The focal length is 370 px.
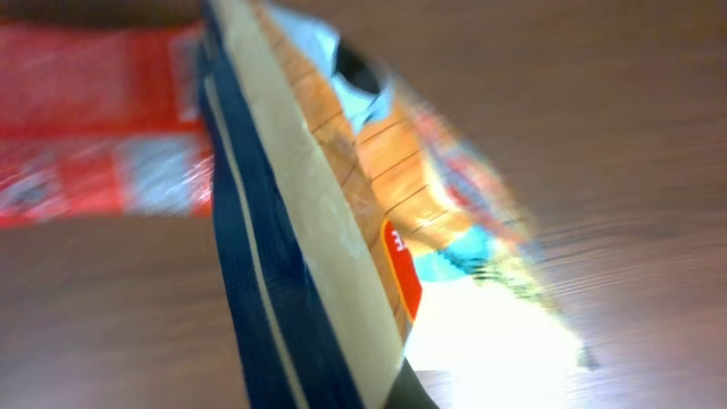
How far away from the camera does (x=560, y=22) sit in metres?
0.261

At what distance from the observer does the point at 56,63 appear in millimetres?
171

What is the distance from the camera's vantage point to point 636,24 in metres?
0.271

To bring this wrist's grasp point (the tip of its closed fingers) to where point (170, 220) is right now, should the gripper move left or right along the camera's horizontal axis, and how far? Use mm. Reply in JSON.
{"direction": "left", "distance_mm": 115}

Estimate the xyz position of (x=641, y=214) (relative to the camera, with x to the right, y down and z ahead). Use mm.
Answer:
(213, 8, 277)

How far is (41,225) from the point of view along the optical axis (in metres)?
0.211

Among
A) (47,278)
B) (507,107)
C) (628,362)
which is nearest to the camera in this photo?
(47,278)

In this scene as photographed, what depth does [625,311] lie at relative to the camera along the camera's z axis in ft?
0.910

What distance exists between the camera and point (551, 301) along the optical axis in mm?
266

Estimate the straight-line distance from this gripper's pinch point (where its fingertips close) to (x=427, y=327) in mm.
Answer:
161

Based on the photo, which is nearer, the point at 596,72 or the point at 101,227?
the point at 101,227

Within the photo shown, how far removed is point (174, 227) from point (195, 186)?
0.146ft

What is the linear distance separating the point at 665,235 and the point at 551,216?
10.0 cm

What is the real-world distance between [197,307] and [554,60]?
11.55 inches

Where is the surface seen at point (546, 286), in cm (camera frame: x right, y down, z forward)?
(13.5, 6.0, 26.5)

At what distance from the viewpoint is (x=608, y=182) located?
27.1 cm

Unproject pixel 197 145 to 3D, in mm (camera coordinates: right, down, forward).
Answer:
(-83, -29, 187)

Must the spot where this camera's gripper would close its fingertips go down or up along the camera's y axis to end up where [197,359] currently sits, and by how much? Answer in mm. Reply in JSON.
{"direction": "down", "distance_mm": 62}

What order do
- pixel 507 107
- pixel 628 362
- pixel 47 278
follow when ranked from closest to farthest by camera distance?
pixel 47 278 < pixel 507 107 < pixel 628 362

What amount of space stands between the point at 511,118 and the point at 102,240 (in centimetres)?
27.4

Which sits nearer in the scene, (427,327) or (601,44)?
(427,327)

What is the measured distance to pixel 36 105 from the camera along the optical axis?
0.171 meters

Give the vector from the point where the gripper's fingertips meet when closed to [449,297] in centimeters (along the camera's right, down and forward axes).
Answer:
(5.8, 2.6, 14.5)

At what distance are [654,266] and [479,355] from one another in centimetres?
15.6

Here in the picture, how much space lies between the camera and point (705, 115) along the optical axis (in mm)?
284

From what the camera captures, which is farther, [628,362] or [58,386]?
[628,362]

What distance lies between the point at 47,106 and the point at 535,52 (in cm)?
29.1
